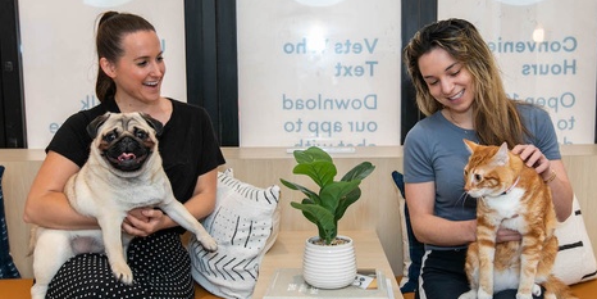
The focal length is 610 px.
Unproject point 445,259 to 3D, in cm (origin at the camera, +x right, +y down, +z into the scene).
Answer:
(53, 40, 219)

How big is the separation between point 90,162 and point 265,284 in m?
0.74

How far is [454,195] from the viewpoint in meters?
2.18

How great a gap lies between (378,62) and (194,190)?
4.71ft

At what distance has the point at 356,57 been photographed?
3.41 m

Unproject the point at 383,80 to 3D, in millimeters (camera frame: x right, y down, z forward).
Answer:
(478, -387, 3420)

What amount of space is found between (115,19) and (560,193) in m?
1.75

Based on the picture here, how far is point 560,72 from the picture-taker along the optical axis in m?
3.38

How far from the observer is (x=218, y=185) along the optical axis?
2.59m

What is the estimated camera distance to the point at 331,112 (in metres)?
3.45

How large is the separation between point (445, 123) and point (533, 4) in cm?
151

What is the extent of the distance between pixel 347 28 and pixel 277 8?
41 centimetres

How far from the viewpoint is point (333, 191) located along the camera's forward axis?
72.9 inches

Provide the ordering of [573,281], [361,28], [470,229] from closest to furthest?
[470,229]
[573,281]
[361,28]

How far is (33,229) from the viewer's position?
2375 millimetres

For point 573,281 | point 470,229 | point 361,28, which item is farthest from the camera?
point 361,28

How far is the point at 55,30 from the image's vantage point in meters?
3.41

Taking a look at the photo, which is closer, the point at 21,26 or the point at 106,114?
the point at 106,114

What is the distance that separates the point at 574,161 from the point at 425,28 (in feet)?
3.46

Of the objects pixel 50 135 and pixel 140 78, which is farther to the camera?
pixel 50 135

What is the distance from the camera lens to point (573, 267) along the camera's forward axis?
7.86 feet

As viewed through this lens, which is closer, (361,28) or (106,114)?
(106,114)

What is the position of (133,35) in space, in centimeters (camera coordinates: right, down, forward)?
(-62, -43, 234)
